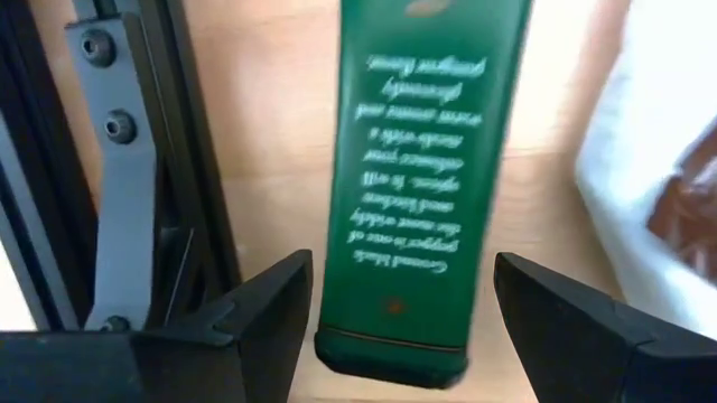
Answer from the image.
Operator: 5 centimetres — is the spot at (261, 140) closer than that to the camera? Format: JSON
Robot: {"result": false}
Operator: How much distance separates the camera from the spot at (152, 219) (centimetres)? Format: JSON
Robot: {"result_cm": 9.9}
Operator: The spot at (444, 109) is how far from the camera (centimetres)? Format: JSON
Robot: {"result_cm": 6.7}
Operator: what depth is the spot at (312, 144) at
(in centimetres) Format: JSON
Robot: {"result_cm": 12.3}
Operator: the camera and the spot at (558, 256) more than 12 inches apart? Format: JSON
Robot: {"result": false}
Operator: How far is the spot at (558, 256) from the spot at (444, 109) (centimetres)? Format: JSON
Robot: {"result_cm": 8.1}
